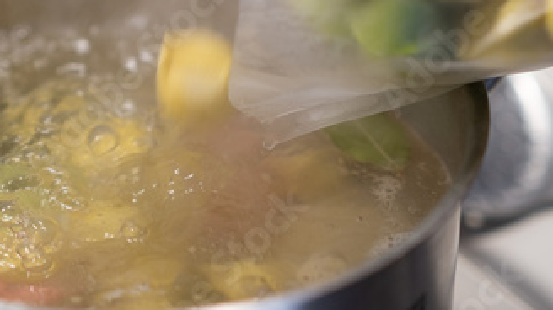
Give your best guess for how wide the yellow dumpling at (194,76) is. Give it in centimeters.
about 2.4 cm
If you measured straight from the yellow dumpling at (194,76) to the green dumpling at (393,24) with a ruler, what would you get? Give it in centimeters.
about 8.7 cm
